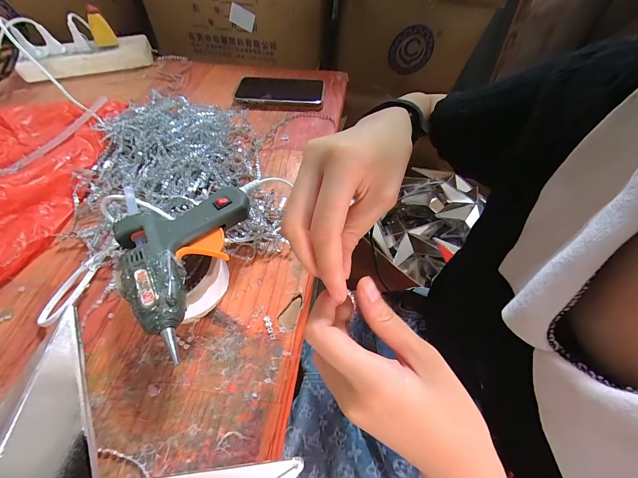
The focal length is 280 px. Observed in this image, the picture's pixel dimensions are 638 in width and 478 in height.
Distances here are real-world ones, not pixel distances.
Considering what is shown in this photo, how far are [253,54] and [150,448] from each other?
89.24 inches

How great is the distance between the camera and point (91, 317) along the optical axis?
0.257m

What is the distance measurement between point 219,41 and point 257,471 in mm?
2226

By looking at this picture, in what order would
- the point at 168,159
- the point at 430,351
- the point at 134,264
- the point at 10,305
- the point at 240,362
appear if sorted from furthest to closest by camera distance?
1. the point at 168,159
2. the point at 10,305
3. the point at 240,362
4. the point at 134,264
5. the point at 430,351

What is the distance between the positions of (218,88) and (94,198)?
1.018ft

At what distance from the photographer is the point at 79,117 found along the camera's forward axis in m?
0.428

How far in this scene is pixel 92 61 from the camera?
55.2 centimetres

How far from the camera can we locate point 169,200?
1.055ft

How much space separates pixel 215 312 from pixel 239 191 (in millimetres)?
118

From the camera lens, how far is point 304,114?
45.5cm

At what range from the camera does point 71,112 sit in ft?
1.425

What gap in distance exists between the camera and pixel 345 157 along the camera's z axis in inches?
5.45

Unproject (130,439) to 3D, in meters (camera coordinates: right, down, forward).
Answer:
(-0.140, 0.149, 0.205)

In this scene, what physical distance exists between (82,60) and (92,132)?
279 mm

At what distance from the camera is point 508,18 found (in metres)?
1.130

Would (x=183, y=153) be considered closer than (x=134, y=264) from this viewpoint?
No

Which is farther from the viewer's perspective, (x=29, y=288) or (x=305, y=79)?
(x=305, y=79)

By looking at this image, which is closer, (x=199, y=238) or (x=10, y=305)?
(x=199, y=238)

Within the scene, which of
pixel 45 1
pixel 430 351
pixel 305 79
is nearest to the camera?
pixel 430 351

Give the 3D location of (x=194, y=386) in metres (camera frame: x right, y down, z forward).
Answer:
(-0.102, 0.121, 0.225)

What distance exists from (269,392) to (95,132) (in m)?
0.436

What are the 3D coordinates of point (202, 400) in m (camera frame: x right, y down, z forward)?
(-0.093, 0.129, 0.220)

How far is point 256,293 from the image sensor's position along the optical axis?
270mm
